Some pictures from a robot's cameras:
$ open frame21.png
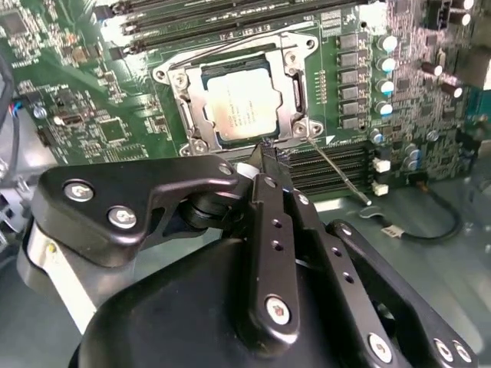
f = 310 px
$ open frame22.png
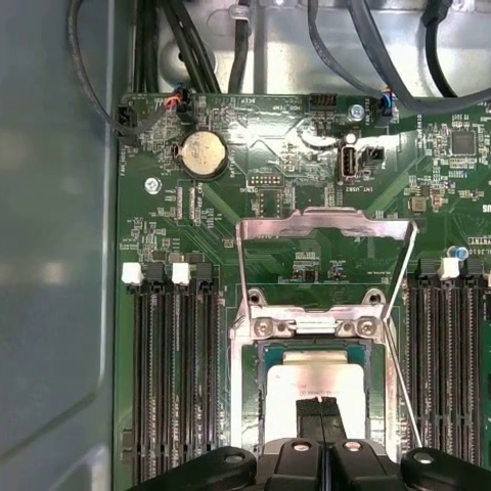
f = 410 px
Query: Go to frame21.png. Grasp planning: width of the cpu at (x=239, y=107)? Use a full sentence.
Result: The cpu at (x=239, y=107) measures 0.049m across.
